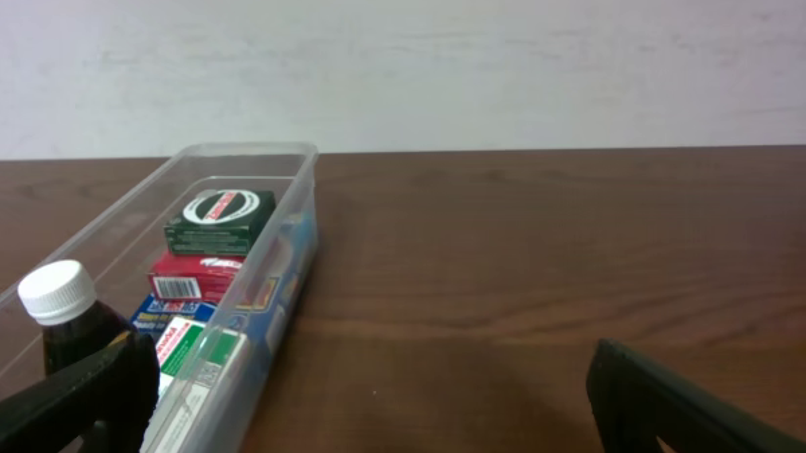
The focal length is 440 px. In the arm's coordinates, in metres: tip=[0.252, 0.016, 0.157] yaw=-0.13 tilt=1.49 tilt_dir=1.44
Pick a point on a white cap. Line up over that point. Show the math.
White cap: pixel (55, 289)
Where the gripper would land: below the picture
Error right in the picture ≈ -0.158 m
Error up in the picture ≈ 0.098 m
Picture right, in the arm's axes = (cos(yaw), sin(yaw)) = (cos(-0.13), sin(-0.13)) = (0.992, -0.130)
Picture up, in the arm's axes = (-sin(yaw), cos(yaw)) = (0.130, 0.992)
Move = error right × picture right + error up × picture up = -0.158 × (0.992, -0.130) + 0.098 × (0.130, 0.992) = (-0.144, 0.118) m
New position = tip + move = (0.252, 0.016) + (-0.144, 0.118) = (0.108, 0.134) m
Length of the move = √((-0.144)² + 0.118²) = 0.186 m
Lined up already (within 0.02 m)? 0.186 ≥ 0.02, so no
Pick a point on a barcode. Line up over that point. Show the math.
Barcode: pixel (175, 288)
Where the gripper would land: below the picture
Error right in the picture ≈ -0.150 m
Error up in the picture ≈ 0.175 m
Picture right, in the arm's axes = (cos(yaw), sin(yaw)) = (cos(-0.13), sin(-0.13)) = (0.992, -0.130)
Picture up, in the arm's axes = (-sin(yaw), cos(yaw)) = (0.130, 0.992)
Move = error right × picture right + error up × picture up = -0.150 × (0.992, -0.130) + 0.175 × (0.130, 0.992) = (-0.126, 0.193) m
New position = tip + move = (0.252, 0.016) + (-0.126, 0.193) = (0.126, 0.209) m
Length of the move = √((-0.126)² + 0.193²) = 0.230 m
Lined up already (within 0.02 m)? 0.230 ≥ 0.02, so no
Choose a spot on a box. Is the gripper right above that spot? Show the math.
Box: pixel (216, 227)
Where the gripper would land: below the picture
Error right in the picture ≈ -0.112 m
Error up in the picture ≈ 0.187 m
Picture right, in the arm's axes = (cos(yaw), sin(yaw)) = (cos(-0.13), sin(-0.13)) = (0.992, -0.130)
Picture up, in the arm's axes = (-sin(yaw), cos(yaw)) = (0.130, 0.992)
Move = error right × picture right + error up × picture up = -0.112 × (0.992, -0.130) + 0.187 × (0.130, 0.992) = (-0.087, 0.200) m
New position = tip + move = (0.252, 0.016) + (-0.087, 0.200) = (0.165, 0.216) m
Length of the move = √((-0.087)² + 0.200²) = 0.218 m
Lined up (within 0.02 m)? 0.218 ≥ 0.02, so no
